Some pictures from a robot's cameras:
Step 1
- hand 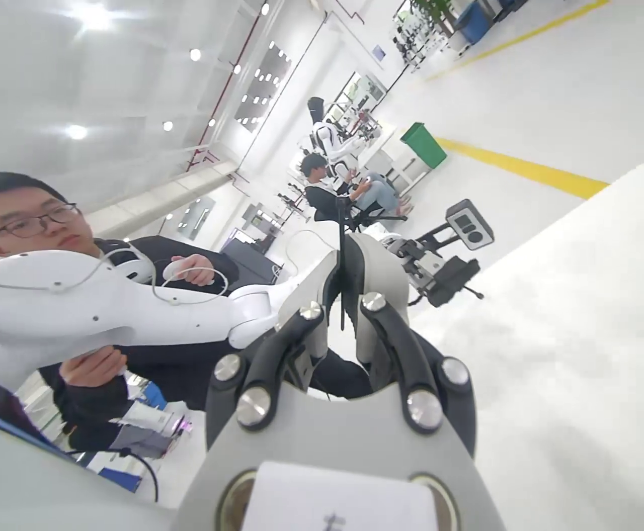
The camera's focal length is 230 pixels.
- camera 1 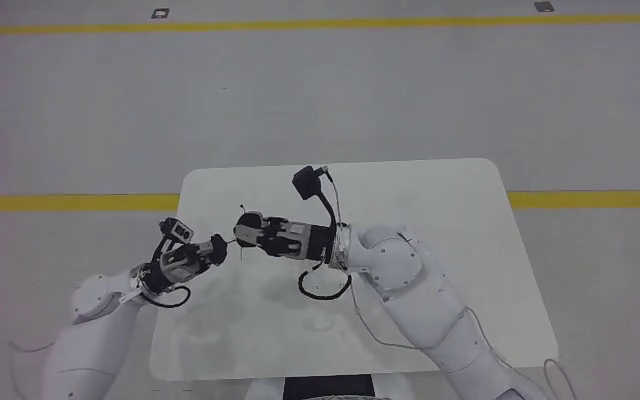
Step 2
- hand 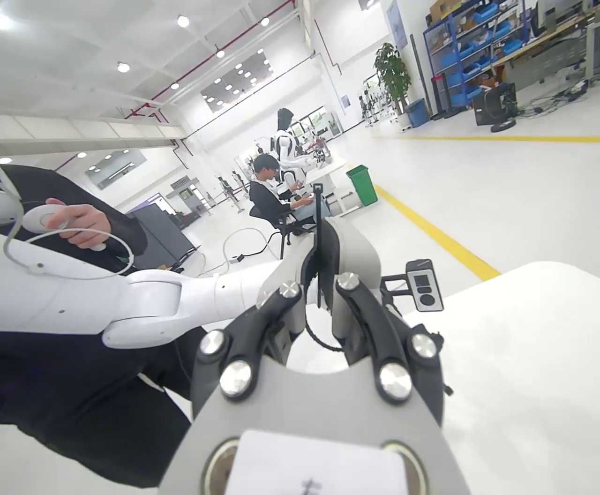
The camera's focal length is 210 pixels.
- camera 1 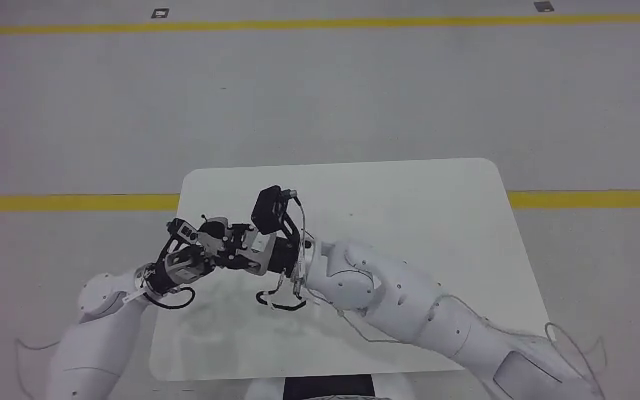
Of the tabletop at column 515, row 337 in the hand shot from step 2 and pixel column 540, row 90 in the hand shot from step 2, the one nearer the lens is the tabletop at column 515, row 337 in the hand shot from step 2.
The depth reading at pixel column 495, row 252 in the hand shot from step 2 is 4 feet.
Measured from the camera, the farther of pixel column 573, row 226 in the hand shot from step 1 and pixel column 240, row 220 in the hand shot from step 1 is pixel column 240, row 220 in the hand shot from step 1.
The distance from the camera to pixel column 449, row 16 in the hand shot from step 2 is 11 feet.
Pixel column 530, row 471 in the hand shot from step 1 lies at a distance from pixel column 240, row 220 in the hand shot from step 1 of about 22 feet.
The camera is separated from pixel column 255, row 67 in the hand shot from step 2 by 18 feet.
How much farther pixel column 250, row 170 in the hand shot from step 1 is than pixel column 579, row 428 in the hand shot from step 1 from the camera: 20 feet.
